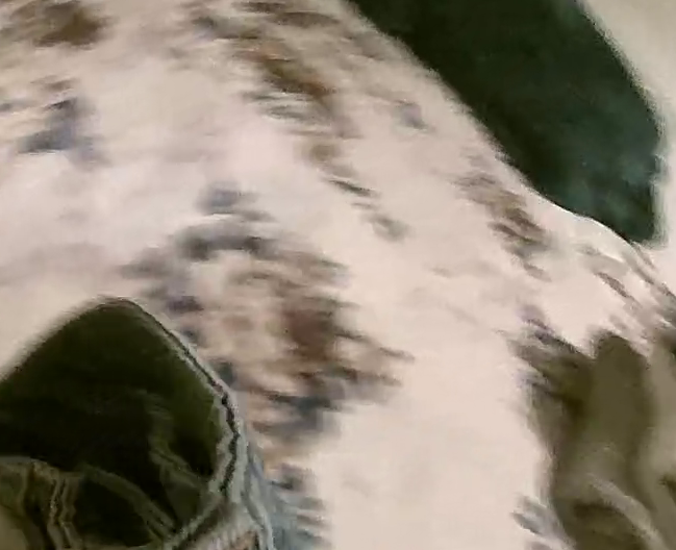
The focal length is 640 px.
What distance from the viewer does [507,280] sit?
78.0 cm

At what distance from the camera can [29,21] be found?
0.509 m

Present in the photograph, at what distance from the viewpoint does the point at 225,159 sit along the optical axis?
1.755ft

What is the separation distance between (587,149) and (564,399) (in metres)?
0.803

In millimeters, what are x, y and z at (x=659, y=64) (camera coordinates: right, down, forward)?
(955, -674, 1653)

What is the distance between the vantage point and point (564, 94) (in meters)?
1.306

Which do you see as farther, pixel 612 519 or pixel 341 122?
pixel 341 122

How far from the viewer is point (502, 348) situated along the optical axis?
0.651 metres

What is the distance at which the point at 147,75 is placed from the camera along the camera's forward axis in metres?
0.554

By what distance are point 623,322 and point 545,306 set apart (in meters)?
0.330

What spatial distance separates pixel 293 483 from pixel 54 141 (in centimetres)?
28.6

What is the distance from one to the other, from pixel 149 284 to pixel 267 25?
58.3 cm

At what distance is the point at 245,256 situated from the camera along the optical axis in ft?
1.571

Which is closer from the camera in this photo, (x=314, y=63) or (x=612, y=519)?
(x=612, y=519)

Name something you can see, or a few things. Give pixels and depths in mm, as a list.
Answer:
- dark green garment [527,59]: 1280 mm

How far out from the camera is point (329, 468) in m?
0.399

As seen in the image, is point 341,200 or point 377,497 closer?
point 377,497

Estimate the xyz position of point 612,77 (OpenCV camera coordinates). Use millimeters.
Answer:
(697, -530, 1462)
